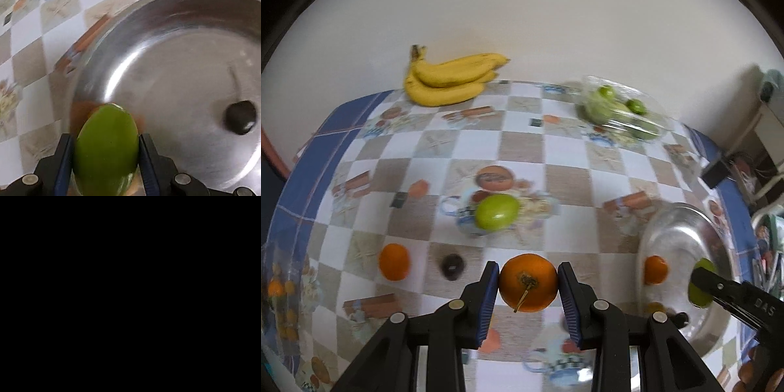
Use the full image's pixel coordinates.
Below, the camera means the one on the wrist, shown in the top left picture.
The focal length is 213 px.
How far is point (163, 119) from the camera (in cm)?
17.4
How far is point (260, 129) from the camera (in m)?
0.132
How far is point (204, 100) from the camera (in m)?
0.162
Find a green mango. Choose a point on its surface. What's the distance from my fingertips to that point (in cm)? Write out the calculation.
Where the fingertips would meet: pixel (105, 144), depth ~ 12.9 cm
Green mango: pixel (106, 152), depth ~ 10.0 cm
Forward = object depth - fingertip depth = 10.0 - 12.9 = -2.9 cm
Right of the fingertips ~ 0.0 cm
Down from the fingertips ~ -0.4 cm
Distance = sqrt(forward**2 + right**2 + down**2) = sqrt((-2.9)**2 + 0.0**2 + (-0.4)**2) = 2.9 cm
